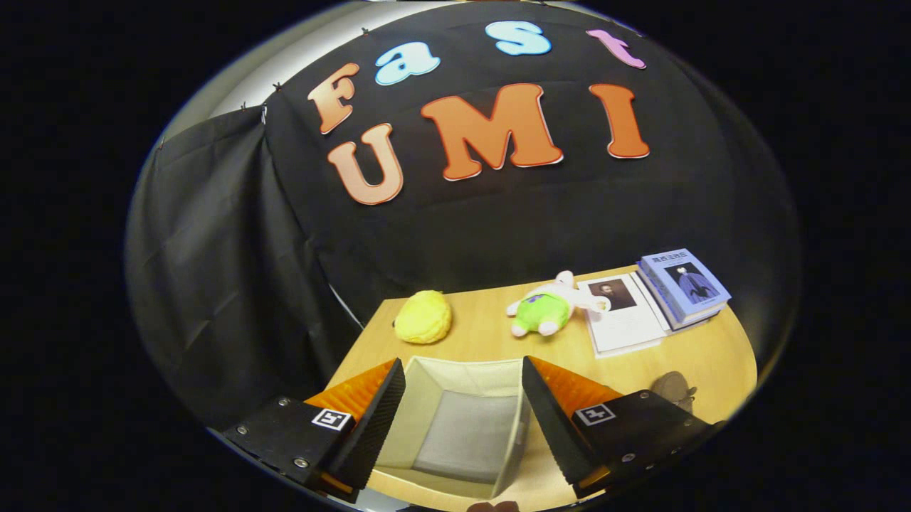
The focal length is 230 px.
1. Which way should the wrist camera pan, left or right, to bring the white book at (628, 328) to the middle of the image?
right
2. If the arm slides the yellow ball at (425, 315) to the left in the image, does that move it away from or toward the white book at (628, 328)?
away from
